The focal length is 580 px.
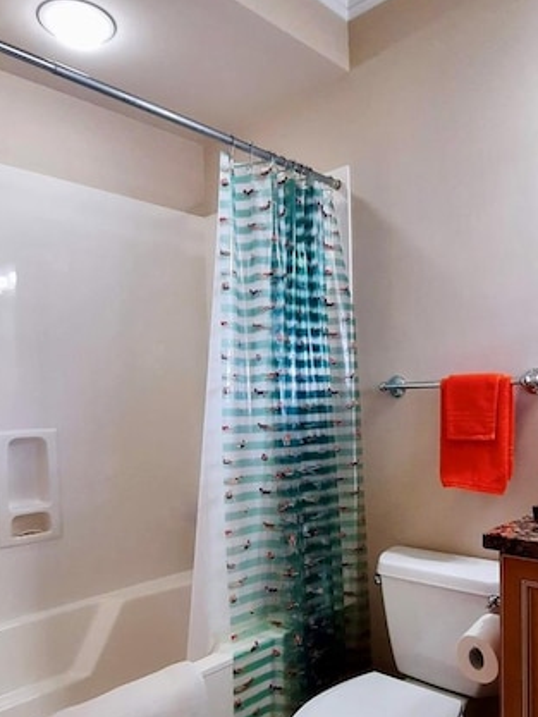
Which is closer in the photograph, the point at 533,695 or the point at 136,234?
the point at 533,695

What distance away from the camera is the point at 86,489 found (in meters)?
2.24

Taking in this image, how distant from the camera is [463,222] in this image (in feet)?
5.79

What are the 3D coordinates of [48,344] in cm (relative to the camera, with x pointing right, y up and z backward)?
(-79, 3, -220)

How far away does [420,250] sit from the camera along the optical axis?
187 centimetres

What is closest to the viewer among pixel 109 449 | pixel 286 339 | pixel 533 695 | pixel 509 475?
pixel 533 695

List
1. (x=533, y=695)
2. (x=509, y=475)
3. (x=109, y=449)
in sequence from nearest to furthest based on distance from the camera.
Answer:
(x=533, y=695), (x=509, y=475), (x=109, y=449)

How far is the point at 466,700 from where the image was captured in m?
1.50

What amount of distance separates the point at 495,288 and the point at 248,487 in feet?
3.10

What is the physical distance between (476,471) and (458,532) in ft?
0.91

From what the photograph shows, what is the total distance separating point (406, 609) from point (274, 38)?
1797 mm

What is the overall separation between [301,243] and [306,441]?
2.12ft

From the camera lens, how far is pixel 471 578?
147 centimetres

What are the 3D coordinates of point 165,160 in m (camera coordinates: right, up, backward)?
(-0.43, 0.83, -2.64)

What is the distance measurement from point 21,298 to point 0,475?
0.62 m

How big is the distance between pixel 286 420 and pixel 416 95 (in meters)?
1.12

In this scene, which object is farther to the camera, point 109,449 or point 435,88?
point 109,449

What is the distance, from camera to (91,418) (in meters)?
2.28

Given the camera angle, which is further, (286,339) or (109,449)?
(109,449)

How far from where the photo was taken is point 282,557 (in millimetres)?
1781

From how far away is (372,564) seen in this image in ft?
6.44

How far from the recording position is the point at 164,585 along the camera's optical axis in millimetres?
2338

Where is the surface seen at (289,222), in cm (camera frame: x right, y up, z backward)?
(8, 42, -191)
